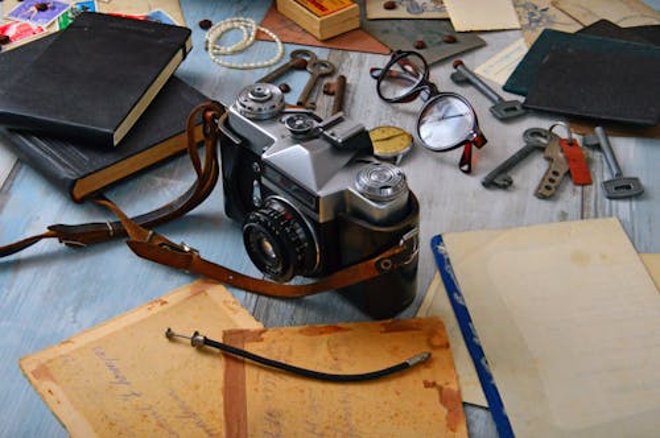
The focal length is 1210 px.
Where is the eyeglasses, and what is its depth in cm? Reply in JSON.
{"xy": [437, 108], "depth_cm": 91.3}
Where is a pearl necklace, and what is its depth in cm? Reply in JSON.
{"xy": [239, 45], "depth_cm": 99.9}
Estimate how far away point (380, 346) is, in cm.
77.1
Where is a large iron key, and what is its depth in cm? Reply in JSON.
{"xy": [491, 94], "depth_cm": 94.8}
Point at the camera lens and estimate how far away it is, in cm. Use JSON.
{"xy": [280, 240], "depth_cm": 75.7}
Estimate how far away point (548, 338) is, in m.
0.771
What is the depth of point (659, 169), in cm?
89.3
